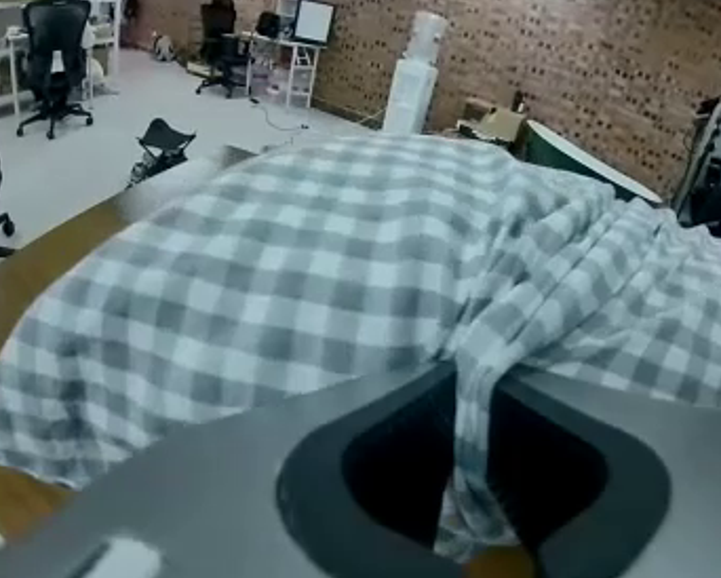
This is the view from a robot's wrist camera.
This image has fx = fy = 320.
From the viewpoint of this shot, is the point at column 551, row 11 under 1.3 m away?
No
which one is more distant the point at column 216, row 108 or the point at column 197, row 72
The point at column 197, row 72
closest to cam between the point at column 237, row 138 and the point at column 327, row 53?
The point at column 237, row 138
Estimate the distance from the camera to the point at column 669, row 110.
1.61 m
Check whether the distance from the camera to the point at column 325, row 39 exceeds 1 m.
Yes
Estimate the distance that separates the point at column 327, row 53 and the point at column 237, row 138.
1.59 m
